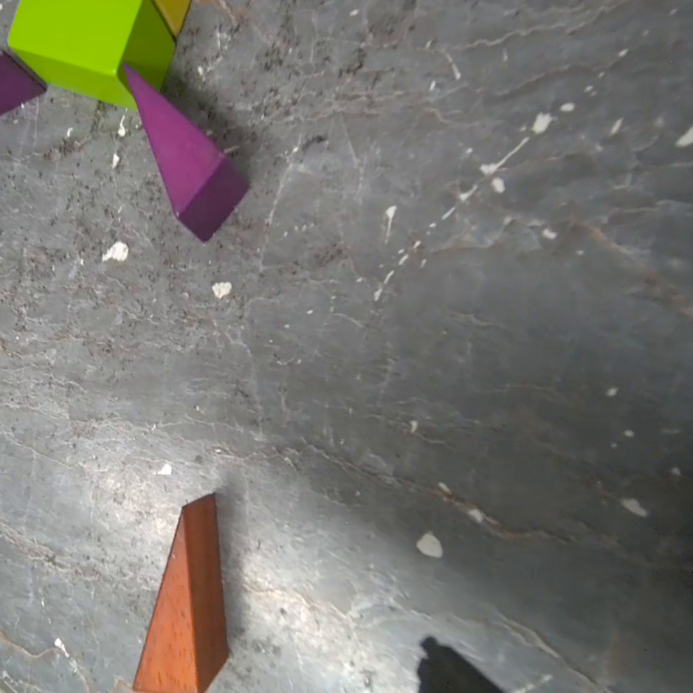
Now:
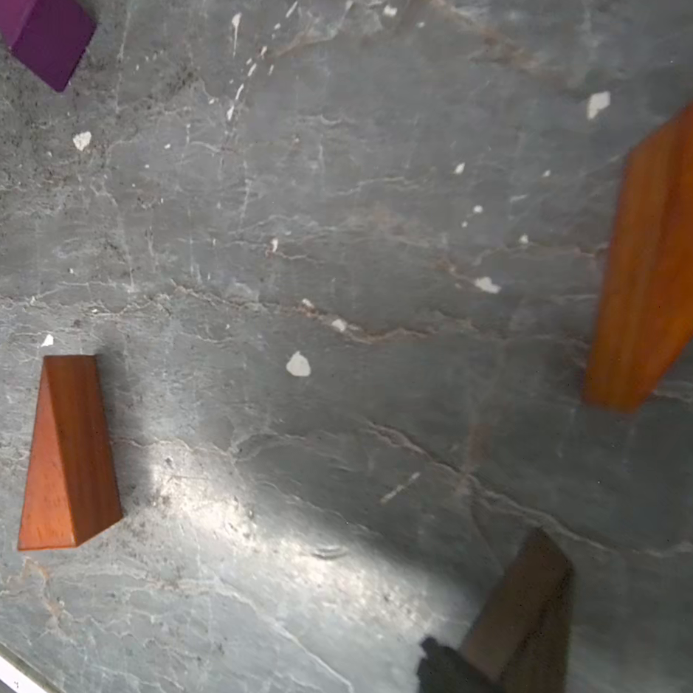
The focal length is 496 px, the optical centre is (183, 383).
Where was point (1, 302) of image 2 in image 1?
[119, 423]
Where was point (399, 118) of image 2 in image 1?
[552, 333]
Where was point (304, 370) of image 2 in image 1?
[435, 551]
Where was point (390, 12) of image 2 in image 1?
[549, 235]
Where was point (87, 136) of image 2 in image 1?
[227, 286]
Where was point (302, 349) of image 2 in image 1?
[435, 530]
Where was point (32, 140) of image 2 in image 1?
[169, 279]
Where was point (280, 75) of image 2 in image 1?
[431, 270]
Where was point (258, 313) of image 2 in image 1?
[391, 487]
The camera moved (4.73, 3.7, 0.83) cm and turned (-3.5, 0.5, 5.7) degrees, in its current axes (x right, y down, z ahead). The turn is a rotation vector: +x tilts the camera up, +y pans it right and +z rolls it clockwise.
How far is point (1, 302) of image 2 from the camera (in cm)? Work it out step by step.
Same point in image 1: (119, 423)
Lens distortion: small
Without the rotation = (119, 423) rotated by (3.5, -0.5, -5.7) degrees = (118, 399)
Parallax in x = 118 - 1 = 117 px
Pixels from centre = 118 - 183 = -65 px
Depth = (focal length * move right - pixels from centre * move ahead) / parallax = (496 * 4.73 - (-65) * 0.83) / 117 = (2346.08 - (-53.95)) / 117 = 2400.03 / 117 = 20.5 cm
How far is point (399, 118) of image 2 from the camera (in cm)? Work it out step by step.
Same point in image 1: (552, 333)
Lens distortion: small, but non-square pixels can throw off triangulation
Depth: about 14.5 cm
